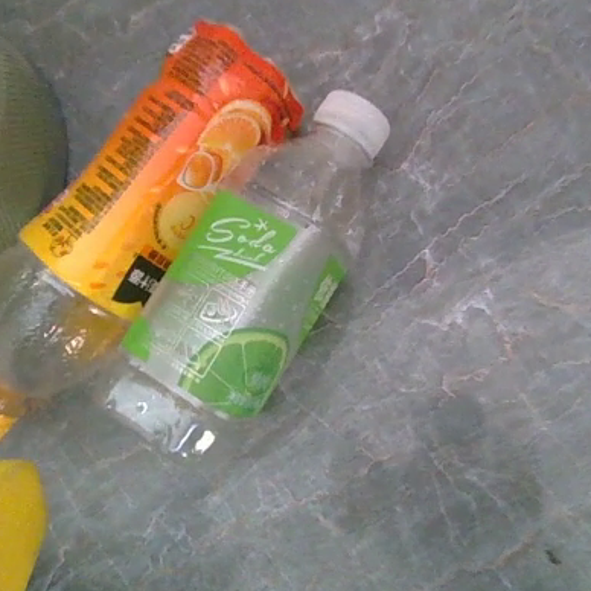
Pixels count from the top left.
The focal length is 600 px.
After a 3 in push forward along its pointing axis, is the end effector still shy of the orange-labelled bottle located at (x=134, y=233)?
yes
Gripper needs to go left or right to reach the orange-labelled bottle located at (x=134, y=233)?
left
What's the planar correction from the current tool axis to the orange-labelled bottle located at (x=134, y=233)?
left by 3.3 in, down by 0.8 in
